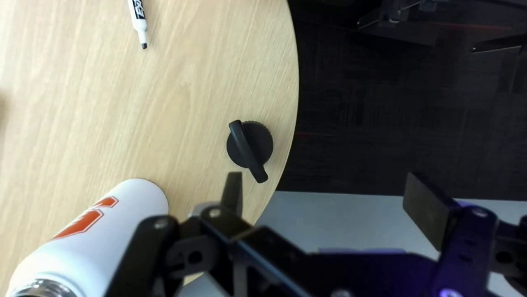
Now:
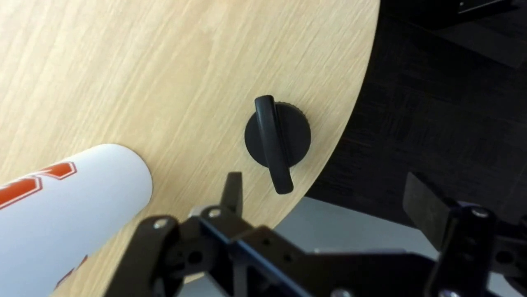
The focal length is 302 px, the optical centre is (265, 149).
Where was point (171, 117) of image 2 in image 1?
[171, 149]
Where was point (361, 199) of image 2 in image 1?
[338, 182]
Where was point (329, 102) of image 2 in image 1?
[279, 114]
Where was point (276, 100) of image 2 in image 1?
[243, 121]
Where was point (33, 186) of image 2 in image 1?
[98, 214]
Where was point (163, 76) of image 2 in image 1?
[159, 122]
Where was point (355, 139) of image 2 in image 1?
[320, 132]
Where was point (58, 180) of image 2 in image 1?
[110, 207]
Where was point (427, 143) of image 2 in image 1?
[381, 122]
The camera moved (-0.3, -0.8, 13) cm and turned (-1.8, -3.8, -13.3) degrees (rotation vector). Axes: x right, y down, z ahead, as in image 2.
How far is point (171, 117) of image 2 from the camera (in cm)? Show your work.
Same point in image 1: (171, 149)
Lens distortion: small
With the camera's turn undone = (171, 149) rotated by (1.8, 3.8, 13.3) degrees = (196, 121)
Shift in x = 196 - 171 = 25 px
Pixels from centre = 196 - 265 = -69 px
Depth = (focal length × move right - pixels from centre × move ahead) / shift = (302 × (-0.3) - (-69) × 13) / 25 = (-90.6 - (-897)) / 25 = 806.4 / 25 = 32.3 cm
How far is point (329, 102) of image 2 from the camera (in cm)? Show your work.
Same point in image 1: (279, 114)
Lens distortion: small
With the camera's turn undone = (279, 114) rotated by (1.8, 3.8, 13.3) degrees = (308, 111)
Shift in x = 308 - 329 = -21 px
Pixels from centre = 308 - 265 = 43 px
Depth = (focal length × move right - pixels from centre × move ahead) / shift = (302 × (-0.3) - 43 × 13) / (-21) = (-90.6 - 559) / (-21) = -649.6 / (-21) = 30.9 cm
